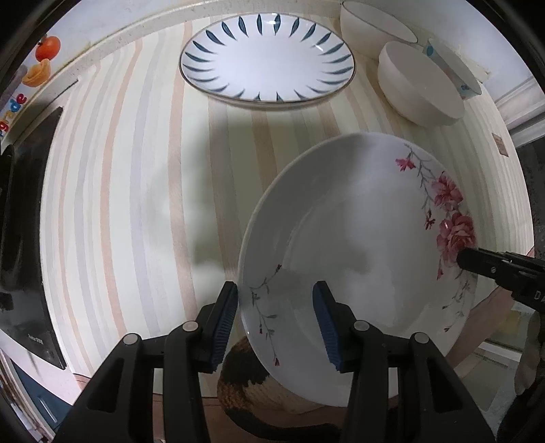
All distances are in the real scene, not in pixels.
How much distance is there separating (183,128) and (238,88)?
6.7 centimetres

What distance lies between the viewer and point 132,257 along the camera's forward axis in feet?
0.497

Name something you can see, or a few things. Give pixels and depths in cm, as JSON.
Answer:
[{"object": "worktop", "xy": [136, 191], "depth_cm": 15.6}]

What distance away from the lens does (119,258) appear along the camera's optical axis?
0.493ft

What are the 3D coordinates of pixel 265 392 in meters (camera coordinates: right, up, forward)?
(-0.007, -0.137, 0.141)

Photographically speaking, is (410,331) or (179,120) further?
(179,120)

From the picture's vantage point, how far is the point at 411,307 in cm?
14.3

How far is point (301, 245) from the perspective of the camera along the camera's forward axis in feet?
0.460

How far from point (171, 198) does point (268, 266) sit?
0.101 metres

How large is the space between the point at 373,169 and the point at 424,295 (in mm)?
117

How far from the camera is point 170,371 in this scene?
4.7cm

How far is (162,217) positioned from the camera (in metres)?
0.156

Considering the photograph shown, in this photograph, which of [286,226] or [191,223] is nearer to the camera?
[286,226]

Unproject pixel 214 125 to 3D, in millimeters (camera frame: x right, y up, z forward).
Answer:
(-52, 95, 165)

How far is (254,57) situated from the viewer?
175 mm

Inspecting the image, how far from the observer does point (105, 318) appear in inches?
5.64

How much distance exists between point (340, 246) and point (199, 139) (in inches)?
5.79

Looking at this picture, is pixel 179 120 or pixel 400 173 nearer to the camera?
pixel 400 173
